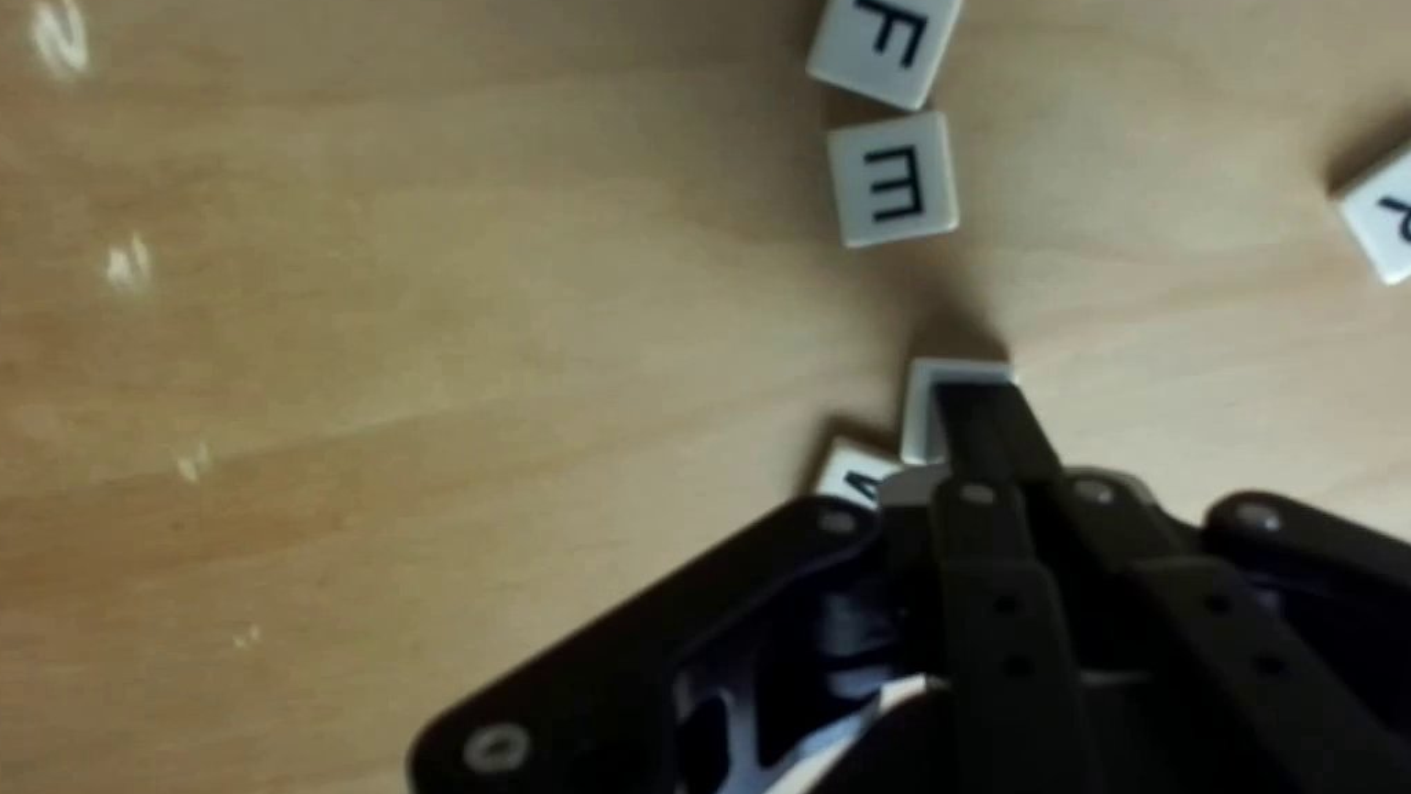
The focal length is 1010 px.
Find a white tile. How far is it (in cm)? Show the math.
Position in the image: (888, 19)
Opposite edges: (825, 10), (944, 51)
Span in pixels = √((944 − 825)² + (51 − 10)²) = 126 px
Actual span ≈ 1.8 cm
Depth = focal length × actual span / span in pixels = 1010 × 1.8 / 126 = 14.4 cm
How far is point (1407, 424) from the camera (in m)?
0.180
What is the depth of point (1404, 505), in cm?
18.6
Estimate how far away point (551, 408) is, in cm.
17.3
